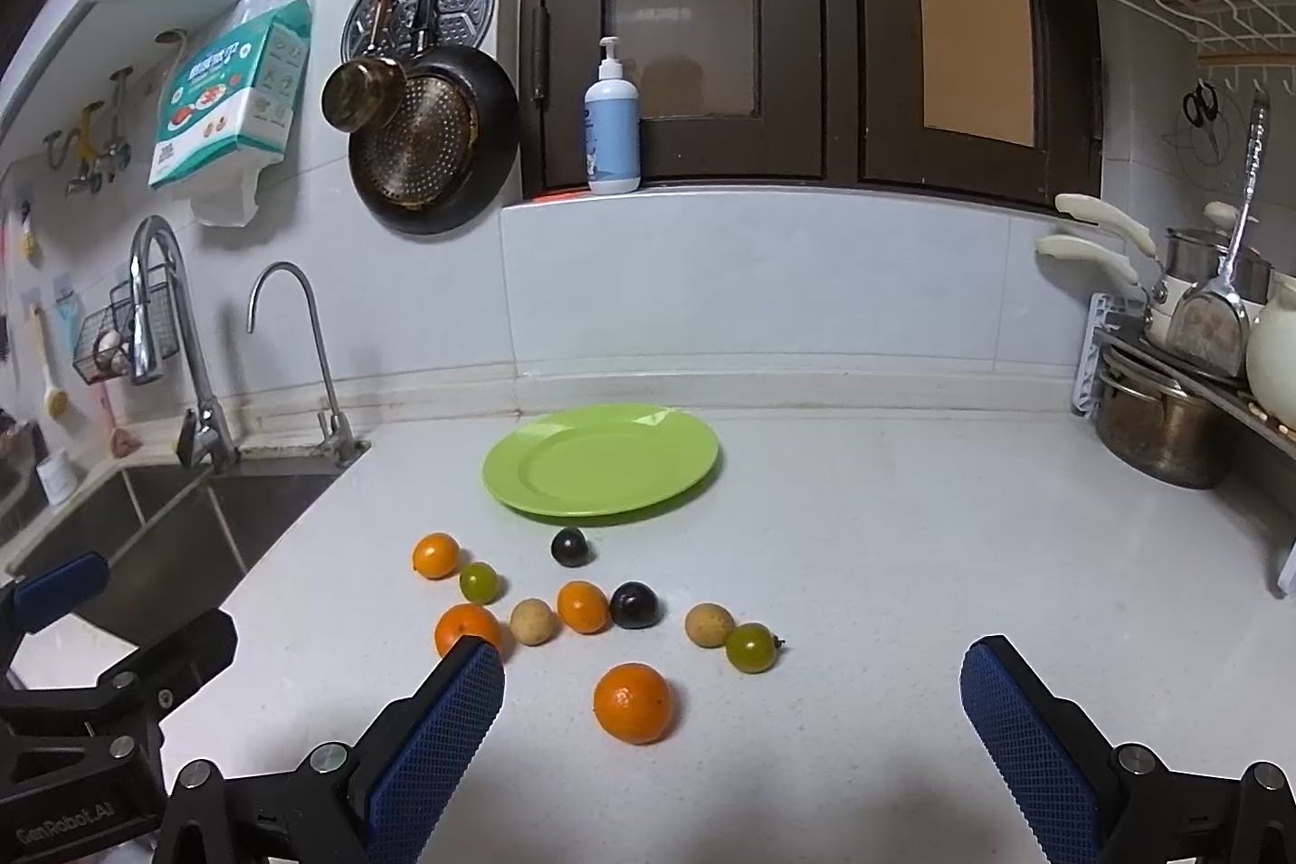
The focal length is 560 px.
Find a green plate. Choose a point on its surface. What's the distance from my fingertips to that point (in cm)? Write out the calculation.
Where the fingertips would meet: at (736, 625), depth ≈ 12.9 cm
Green plate: at (595, 460), depth ≈ 51.7 cm
Forward = object depth - fingertip depth = 51.7 - 12.9 = 38.8 cm
Right of the fingertips ≈ -12.9 cm
Down from the fingertips ≈ -4.7 cm
Distance = √(forward² + right² + down²) = √(38.8² + (-12.9)² + (-4.7)²) = 41.2 cm
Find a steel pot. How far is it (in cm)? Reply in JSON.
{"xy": [1154, 424], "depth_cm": 47.1}
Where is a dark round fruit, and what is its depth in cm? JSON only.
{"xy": [635, 603], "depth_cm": 32.2}
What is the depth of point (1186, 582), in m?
0.34
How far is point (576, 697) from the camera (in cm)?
28.2
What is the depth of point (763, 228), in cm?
55.8
